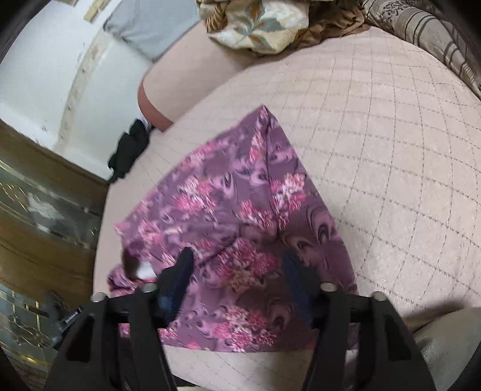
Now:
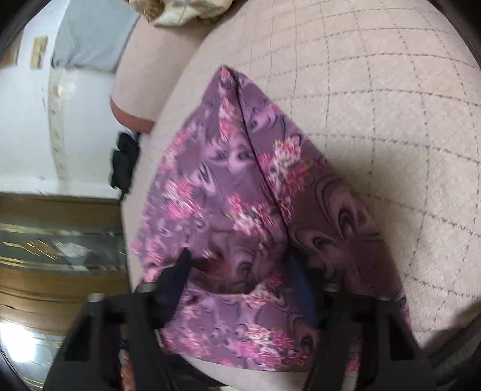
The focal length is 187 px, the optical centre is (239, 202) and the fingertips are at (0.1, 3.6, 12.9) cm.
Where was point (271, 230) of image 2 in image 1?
[268, 229]
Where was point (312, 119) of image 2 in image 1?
[315, 166]
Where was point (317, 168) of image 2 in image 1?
[312, 197]
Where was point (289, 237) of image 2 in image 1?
[280, 238]
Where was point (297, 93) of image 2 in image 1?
[311, 145]
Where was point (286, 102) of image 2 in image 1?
[300, 149]
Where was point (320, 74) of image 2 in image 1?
[330, 137]
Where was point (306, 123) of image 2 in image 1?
[311, 168]
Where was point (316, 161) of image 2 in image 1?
[312, 193]
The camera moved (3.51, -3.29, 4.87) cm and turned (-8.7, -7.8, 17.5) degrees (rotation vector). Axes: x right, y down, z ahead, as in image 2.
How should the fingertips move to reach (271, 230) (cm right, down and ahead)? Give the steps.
In image 1: (268, 229)
Lens distortion: small
Without the rotation = (268, 229) rotated by (8.7, 7.8, -17.5) degrees = (297, 187)
Disparity in y = 187 − 230 = -43 px
Pixels from centre = 187 − 202 = -15 px
Depth = (focal length × move down − pixels from centre × move ahead) ÷ disparity = (187 × (-3.29) − (-15) × 4.87) ÷ (-43) = (-615.23 − (-73.05)) ÷ (-43) = -542.18 ÷ (-43) = 12.6 cm
Right of the camera = (x − centre x) × depth ÷ focal length = (271 − 239) × 12.6 ÷ 187 = 2.2 cm
Down from the camera = (y − centre y) × depth ÷ focal length = (230 − 202) × 12.6 ÷ 187 = 1.9 cm
From the fingertips = (right, down, depth) − fingertips = (2.2, 1.9, 12.6) − (0.1, 3.6, 12.9) = (2.1, -1.7, -0.3) cm
Would closing now pinch that exact spot? maybe
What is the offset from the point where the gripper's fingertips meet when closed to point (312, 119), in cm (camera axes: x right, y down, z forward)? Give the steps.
In image 1: (315, 166)
Lens distortion: significant, but it mostly cancels in the depth
Without the rotation = (315, 166) rotated by (8.7, 7.8, -17.5) degrees = (330, 104)
Disparity in x = 330 − 312 = 18 px
Pixels from centre = 330 − 239 = 91 px
Depth = (focal length × move right − pixels from centre × move ahead) ÷ disparity = (187 × 3.51 − 91 × 4.87) ÷ 18 = (656.37 − 443.17) ÷ 18 = 213.2 ÷ 18 = 11.8 cm
Right of the camera ≈ 5.3 cm
Down from the camera ≈ -6.0 cm
From the fingertips = (right, down, depth) − fingertips = (5.3, -6.0, 11.8) − (0.1, 3.6, 12.9) = (5.2, -9.6, -1.1) cm
Would closing now pinch that exact spot? no
